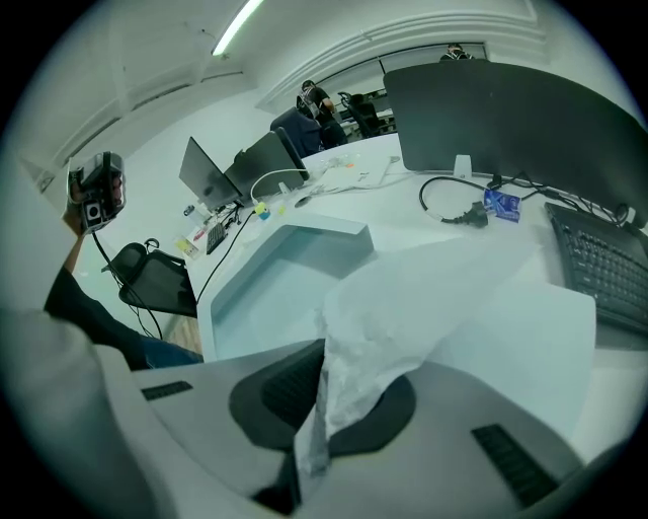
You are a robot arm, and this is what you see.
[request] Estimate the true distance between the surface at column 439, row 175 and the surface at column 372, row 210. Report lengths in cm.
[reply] Straight line: 20.6 cm.
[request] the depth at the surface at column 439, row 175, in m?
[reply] The surface at column 439, row 175 sits about 0.298 m away.
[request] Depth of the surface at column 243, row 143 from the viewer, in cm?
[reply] About 248.9 cm.
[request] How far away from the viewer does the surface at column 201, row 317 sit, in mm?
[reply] Looks like 242 mm.
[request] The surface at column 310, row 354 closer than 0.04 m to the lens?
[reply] no
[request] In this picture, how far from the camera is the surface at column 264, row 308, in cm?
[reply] Close to 27.0 cm.
